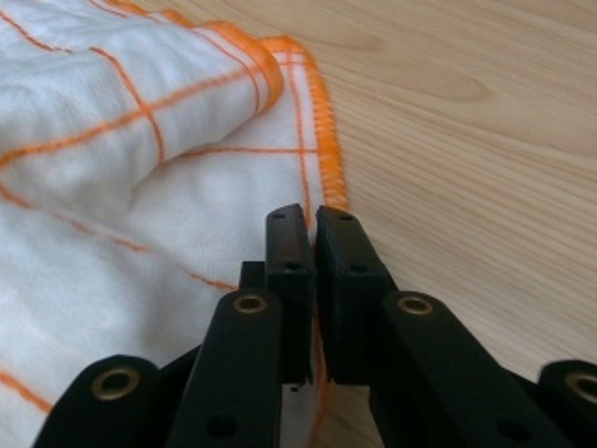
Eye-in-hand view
[request] Find the distance between point (254, 62) and the camera. [meters]
[reply] The distance from the camera to point (254, 62) is 0.119 meters.
[request] Distance to point (499, 204) exceeds distance to point (6, 238) by how much (meters)?
[reply] Relative to the camera, point (499, 204) is deeper than point (6, 238) by 0.047 meters.
[request] Work out how far point (374, 290) is from point (198, 109). [meters]
[reply] The real-world distance between point (374, 290) and point (198, 109) is approximately 0.064 meters.
[request] Depth-wise, which is further back, point (592, 299) or point (374, 290)?
[reply] Of point (592, 299) and point (374, 290), the more remote from the camera is point (592, 299).
[request] Camera distance of point (588, 252) (meters)?
[reply] The camera sees point (588, 252) at a depth of 0.123 meters.
